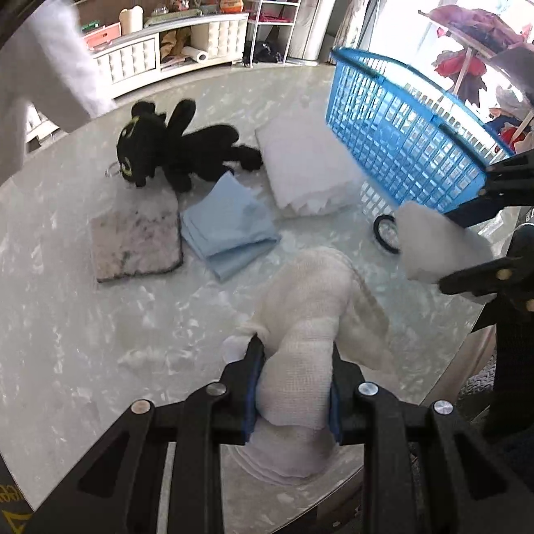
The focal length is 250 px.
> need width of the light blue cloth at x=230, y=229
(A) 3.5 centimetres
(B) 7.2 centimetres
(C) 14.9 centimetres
B
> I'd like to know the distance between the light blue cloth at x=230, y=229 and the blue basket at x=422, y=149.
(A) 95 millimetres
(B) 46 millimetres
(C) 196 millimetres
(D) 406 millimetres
C
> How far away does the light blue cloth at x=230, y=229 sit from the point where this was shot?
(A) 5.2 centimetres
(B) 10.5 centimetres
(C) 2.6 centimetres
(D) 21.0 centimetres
D
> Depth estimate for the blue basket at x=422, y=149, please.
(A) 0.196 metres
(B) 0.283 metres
A
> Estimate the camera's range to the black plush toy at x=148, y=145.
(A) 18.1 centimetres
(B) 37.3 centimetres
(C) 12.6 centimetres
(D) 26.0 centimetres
A
